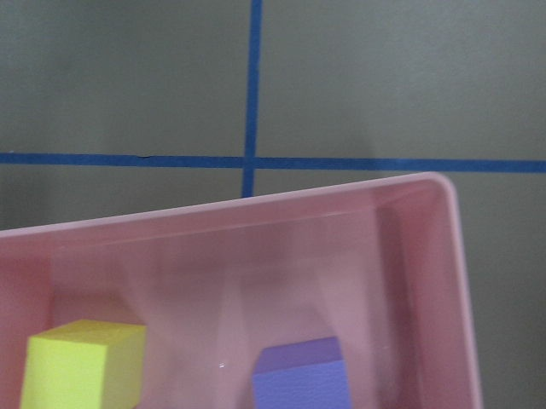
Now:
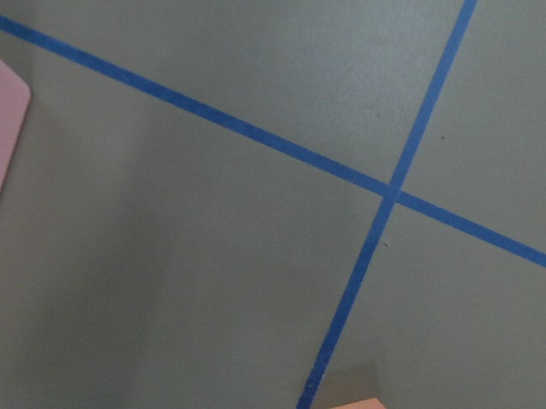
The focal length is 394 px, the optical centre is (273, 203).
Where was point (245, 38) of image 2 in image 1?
[492, 115]
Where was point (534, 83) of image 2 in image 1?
out of view
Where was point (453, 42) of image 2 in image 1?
out of view
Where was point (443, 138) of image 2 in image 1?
out of view
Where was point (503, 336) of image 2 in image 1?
out of view
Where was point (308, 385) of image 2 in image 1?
out of view
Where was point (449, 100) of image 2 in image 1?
out of view
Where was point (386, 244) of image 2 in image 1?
out of view
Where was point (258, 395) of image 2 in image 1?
out of view
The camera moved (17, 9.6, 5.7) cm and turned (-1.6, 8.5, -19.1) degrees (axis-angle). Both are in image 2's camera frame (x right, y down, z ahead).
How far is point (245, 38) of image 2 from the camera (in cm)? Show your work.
Same point in image 1: (492, 115)
Lens distortion: small
With the camera's turn undone = (492, 115) rotated by (1.6, -8.5, 19.1) degrees = (439, 173)
Parallax in x = 439 - 245 = 194 px
Pixels from centre = 439 - 273 = 166 px
Depth = (focal length * move right - pixels from centre * move ahead) / parallax = (394 * 17 - 166 * 5.7) / 194 = (6698 - 946.2) / 194 = 5751.8 / 194 = 29.6 cm
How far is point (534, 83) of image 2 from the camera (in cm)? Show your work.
Same point in image 1: out of view, so can't triangulate
Depth ~ 31.6 cm
